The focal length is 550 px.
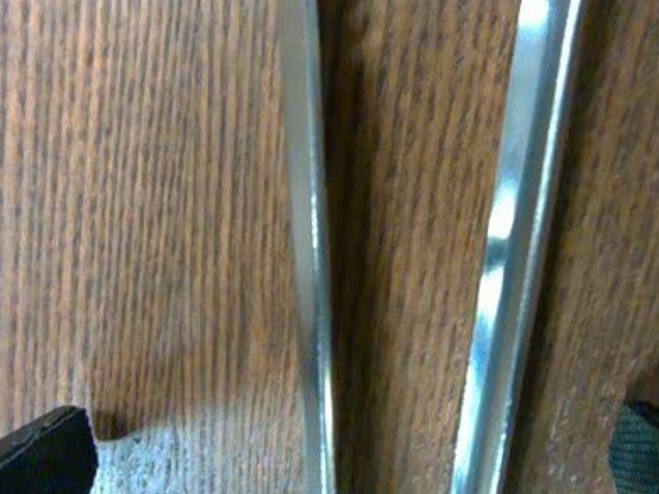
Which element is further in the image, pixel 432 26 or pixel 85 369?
pixel 85 369

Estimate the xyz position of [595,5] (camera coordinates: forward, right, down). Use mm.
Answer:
(77, 39, -35)

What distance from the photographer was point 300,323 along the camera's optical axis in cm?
9.5

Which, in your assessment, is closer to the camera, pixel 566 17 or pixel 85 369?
pixel 566 17

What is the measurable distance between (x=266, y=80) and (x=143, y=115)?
0.020m

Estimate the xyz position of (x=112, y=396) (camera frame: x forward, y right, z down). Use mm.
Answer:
(102, -39, 27)

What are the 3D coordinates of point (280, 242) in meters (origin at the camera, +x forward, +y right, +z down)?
(0.091, -0.008, -0.001)

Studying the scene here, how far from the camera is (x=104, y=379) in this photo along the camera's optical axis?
10.1cm

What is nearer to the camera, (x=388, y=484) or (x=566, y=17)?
(x=566, y=17)

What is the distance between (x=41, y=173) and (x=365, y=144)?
2.08 inches

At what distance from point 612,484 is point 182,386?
0.081m

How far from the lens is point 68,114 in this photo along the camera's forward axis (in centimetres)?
8.8

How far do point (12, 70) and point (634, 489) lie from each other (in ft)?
0.393

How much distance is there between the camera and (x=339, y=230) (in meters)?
0.090

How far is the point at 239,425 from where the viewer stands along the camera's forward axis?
0.102m

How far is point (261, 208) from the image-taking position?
90mm

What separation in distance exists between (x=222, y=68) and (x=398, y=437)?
0.070 meters

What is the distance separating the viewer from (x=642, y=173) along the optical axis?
0.273ft

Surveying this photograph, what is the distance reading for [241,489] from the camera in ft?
0.346

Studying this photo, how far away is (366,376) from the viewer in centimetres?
9.7

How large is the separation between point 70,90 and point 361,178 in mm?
47
